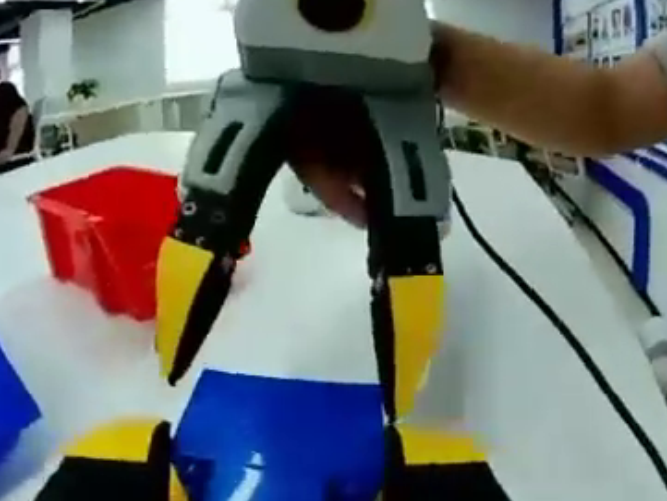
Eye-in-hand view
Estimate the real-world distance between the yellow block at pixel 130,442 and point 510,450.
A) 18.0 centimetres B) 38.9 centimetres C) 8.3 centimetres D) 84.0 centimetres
A

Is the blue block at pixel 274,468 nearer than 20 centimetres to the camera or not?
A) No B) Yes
B

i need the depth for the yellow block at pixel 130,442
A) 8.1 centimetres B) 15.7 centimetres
A

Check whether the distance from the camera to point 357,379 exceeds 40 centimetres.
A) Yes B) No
B

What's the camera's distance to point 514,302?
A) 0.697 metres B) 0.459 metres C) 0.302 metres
C

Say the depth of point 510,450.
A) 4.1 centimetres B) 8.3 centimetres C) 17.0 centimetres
C

